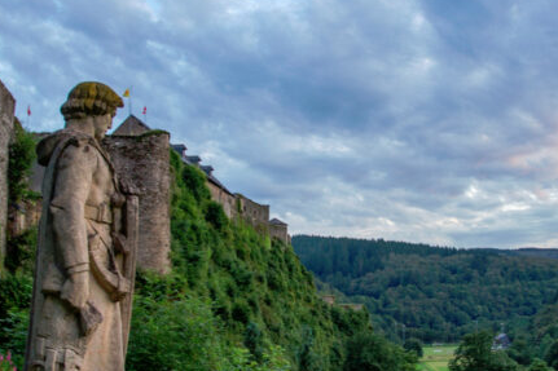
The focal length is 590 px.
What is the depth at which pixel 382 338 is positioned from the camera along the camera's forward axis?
4014cm

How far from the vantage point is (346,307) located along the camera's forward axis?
66.2m

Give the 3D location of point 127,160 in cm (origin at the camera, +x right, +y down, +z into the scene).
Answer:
(-637, -102, 2553)

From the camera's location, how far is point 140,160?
83.3 ft

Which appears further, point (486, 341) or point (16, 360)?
point (486, 341)

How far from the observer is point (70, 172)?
205 inches

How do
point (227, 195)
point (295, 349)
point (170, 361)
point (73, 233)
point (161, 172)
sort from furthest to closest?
point (227, 195) > point (295, 349) > point (161, 172) > point (170, 361) > point (73, 233)

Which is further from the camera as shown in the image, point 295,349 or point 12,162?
point 295,349

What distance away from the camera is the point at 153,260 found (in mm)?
25781

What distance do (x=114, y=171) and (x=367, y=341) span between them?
1391 inches

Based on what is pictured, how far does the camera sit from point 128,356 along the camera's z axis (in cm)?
1110

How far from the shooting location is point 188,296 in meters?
13.6

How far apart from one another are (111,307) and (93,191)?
105cm

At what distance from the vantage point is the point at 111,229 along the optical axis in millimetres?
5600

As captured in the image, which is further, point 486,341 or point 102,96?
point 486,341

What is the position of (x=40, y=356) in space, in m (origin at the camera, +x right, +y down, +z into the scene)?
(-1.94, 1.40, 4.93)

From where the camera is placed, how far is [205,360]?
36.7 ft

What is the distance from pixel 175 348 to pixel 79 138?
6819 millimetres

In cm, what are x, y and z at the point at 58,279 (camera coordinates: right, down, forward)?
(-183, 79, 505)

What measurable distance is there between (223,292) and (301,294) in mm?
20859

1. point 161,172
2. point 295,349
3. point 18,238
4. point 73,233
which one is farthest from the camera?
point 295,349

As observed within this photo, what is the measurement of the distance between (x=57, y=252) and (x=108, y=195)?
2.37 feet

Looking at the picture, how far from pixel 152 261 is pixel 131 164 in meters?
4.25
